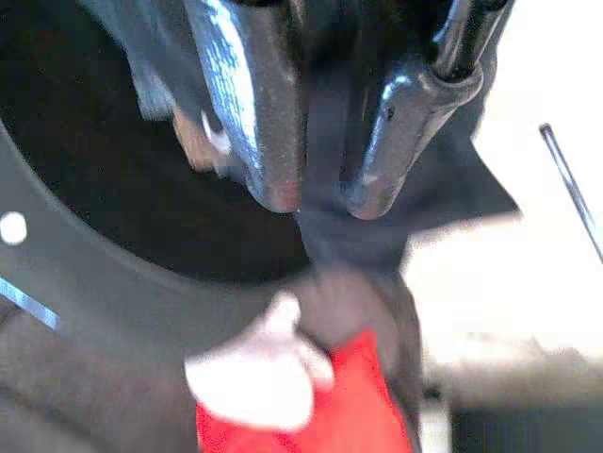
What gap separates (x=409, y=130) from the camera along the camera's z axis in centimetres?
6.6

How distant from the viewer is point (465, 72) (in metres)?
0.061

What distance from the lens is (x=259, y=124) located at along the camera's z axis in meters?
0.063

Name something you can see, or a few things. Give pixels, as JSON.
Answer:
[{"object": "dark cloth", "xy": [324, 142]}]

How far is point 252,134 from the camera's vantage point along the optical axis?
66mm

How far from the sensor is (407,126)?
66 mm

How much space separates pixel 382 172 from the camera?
0.254 feet

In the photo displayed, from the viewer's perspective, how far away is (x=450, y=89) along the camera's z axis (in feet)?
0.200
